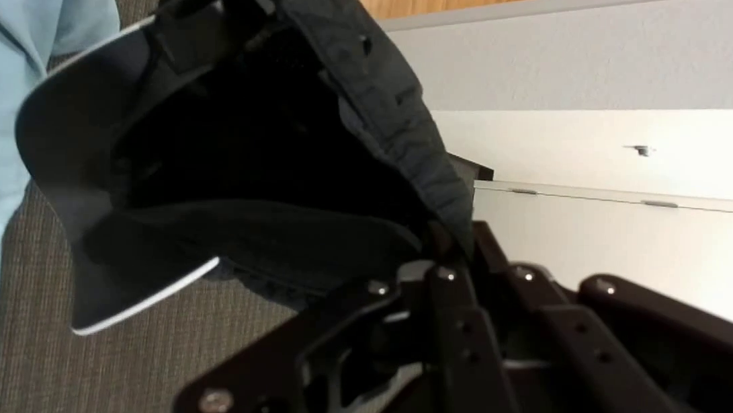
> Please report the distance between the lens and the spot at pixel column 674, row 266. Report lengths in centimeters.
~222.7 centimeters
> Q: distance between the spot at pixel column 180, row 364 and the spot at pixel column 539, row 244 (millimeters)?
~1928 millimeters
